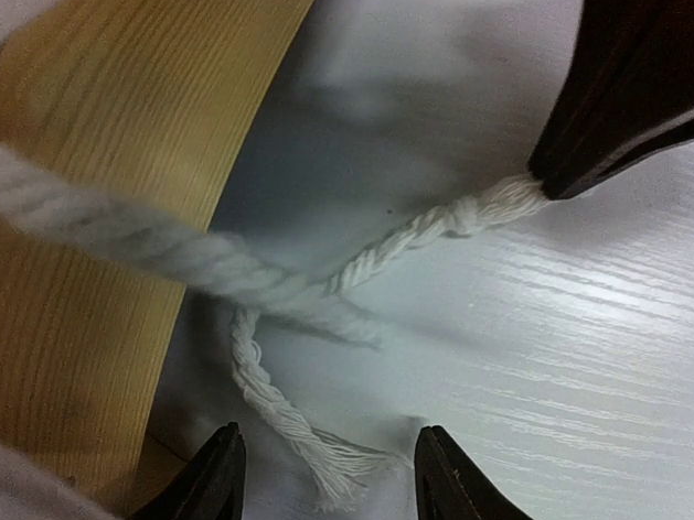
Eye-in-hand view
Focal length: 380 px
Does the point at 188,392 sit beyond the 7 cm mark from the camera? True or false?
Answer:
True
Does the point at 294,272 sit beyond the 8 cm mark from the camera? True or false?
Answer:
True
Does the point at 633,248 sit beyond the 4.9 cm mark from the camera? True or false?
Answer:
True
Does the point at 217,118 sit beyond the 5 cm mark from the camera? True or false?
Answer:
True
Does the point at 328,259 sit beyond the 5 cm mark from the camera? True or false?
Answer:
True
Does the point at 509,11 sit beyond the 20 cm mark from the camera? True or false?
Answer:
False
